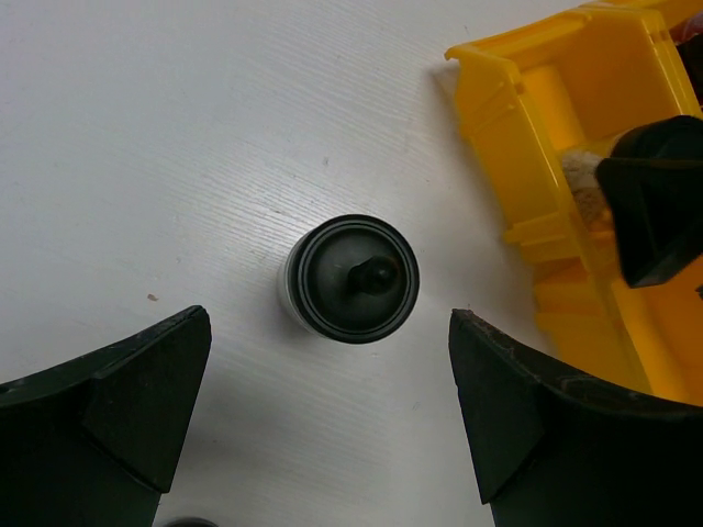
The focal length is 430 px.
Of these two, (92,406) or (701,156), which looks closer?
(92,406)

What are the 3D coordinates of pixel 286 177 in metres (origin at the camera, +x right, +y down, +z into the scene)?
(-0.041, -0.064, 0.308)

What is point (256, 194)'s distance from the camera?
302 mm

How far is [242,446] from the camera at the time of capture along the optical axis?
0.942 feet

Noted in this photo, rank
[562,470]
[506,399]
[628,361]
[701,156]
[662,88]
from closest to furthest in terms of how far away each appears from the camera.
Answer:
[562,470]
[506,399]
[701,156]
[628,361]
[662,88]

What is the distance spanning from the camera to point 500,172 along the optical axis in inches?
12.38

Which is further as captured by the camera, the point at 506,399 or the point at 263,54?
the point at 263,54

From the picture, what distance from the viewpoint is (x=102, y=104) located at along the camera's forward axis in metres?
0.285

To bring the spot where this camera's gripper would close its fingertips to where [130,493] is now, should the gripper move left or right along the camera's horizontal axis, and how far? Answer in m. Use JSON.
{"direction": "left", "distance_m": 0.043}

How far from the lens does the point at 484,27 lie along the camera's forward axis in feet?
1.148

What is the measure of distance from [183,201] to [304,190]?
8.3cm

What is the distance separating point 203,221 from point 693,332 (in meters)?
0.380

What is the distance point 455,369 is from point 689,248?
0.440ft

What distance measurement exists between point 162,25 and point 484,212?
27.2cm

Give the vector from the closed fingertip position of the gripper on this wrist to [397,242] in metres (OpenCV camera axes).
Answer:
(0.031, -0.029, 0.056)

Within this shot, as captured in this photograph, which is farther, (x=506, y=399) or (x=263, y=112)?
(x=263, y=112)

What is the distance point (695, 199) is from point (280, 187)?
233mm

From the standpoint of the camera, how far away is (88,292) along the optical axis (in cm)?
27.5

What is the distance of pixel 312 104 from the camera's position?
0.315 m

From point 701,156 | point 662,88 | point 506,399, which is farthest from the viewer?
point 662,88

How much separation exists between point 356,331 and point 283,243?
0.407 feet

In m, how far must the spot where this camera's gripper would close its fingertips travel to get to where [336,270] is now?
0.051

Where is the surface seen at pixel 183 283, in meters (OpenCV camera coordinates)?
(-0.106, 0.011, 0.288)

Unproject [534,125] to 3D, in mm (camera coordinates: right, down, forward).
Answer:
(118, -88, 265)

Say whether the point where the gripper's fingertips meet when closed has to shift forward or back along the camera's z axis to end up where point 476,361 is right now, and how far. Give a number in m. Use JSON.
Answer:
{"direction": "back", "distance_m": 0.031}

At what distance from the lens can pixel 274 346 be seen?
0.297 m

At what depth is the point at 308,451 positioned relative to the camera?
0.296m
